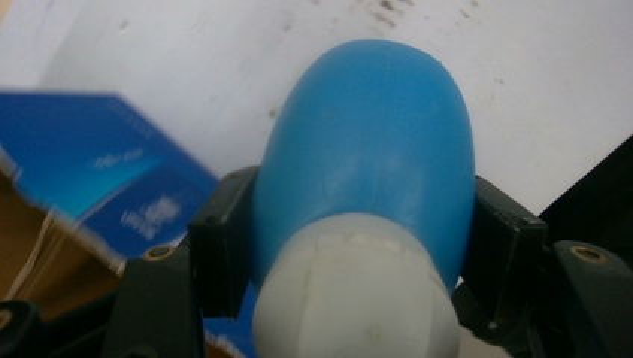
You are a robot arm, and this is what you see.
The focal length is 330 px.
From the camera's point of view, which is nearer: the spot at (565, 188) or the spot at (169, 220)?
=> The spot at (169, 220).
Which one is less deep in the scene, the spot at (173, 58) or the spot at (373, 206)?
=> The spot at (373, 206).
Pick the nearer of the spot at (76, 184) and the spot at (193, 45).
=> The spot at (76, 184).
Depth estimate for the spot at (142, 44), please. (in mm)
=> Around 291 millimeters.
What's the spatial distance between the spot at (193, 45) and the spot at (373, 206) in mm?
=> Around 280 millimeters.
